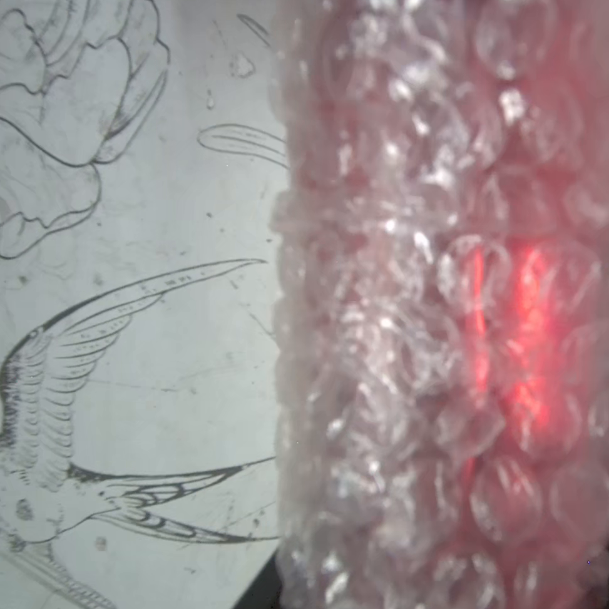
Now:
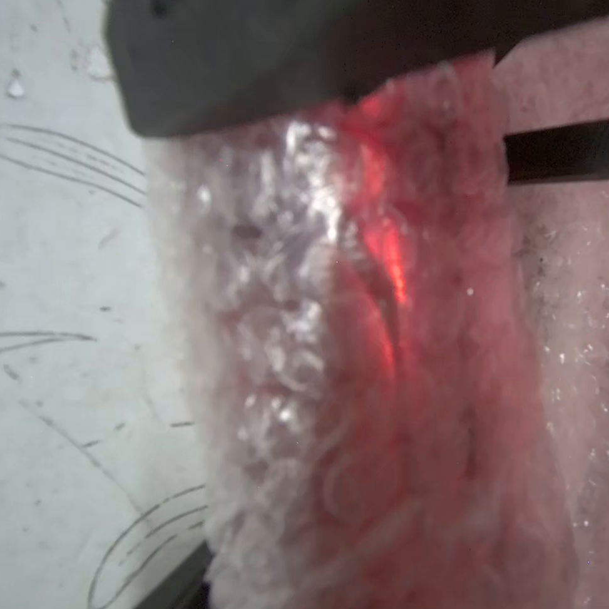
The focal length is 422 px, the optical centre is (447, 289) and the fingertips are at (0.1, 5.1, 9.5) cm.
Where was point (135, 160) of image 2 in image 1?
[274, 131]
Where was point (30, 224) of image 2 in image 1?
[229, 188]
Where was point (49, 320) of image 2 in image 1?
[244, 250]
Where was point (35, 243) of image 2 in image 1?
[232, 200]
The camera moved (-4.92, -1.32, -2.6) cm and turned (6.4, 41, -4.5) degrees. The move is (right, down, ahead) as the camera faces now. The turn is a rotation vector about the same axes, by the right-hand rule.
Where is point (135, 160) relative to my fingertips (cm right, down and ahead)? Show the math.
Same point in image 1: (274, 131)
Lens distortion: small
Corrected for the turn = (274, 131) rotated by (-6.4, -41, 4.5) degrees = (-311, 18)
Shift in x = -311 − 135 = -446 px
Pixels from centre = -311 − 447 = -758 px
Depth = (focal length × move right − pixels from centre × move ahead) ÷ shift = (422 × (-4.92) − (-758) × (-2.6)) ÷ (-446) = (-2076.24 − 1970.8) ÷ (-446) = -4047.04 ÷ (-446) = 9.1 cm
Right of the camera ≈ -6.7 cm
Down from the camera ≈ -2.6 cm
Offset = (right, down, depth) − fingertips = (-6.7, -2.6, 9.1) − (0.1, 5.1, 9.5) = (-6.8, -7.7, -0.4) cm
Between the fingers? no
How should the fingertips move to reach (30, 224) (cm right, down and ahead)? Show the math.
Same point in image 1: (229, 188)
Lens distortion: small
Corrected for the turn = (229, 188) rotated by (-6.4, -41, 4.5) degrees = (-539, 81)
Shift in x = -539 − 30 = -569 px
Pixels from centre = -539 − 447 = -986 px
Depth = (focal length × move right − pixels from centre × move ahead) ÷ shift = (422 × (-4.92) − (-986) × (-2.6)) ÷ (-569) = (-2076.24 − 2563.6) ÷ (-569) = -4639.84 ÷ (-569) = 8.2 cm
Right of the camera = (x − centre x) × depth ÷ focal length = (30 − 447) × 8.2 ÷ 422 = -8.1 cm
Down from the camera = (y − centre y) × depth ÷ focal length = (224 − 289) × 8.2 ÷ 422 = -1.3 cm
Offset = (right, down, depth) − fingertips = (-8.1, -1.3, 8.2) − (0.1, 5.1, 9.5) = (-8.2, -6.4, -1.3) cm
Between the fingers? no
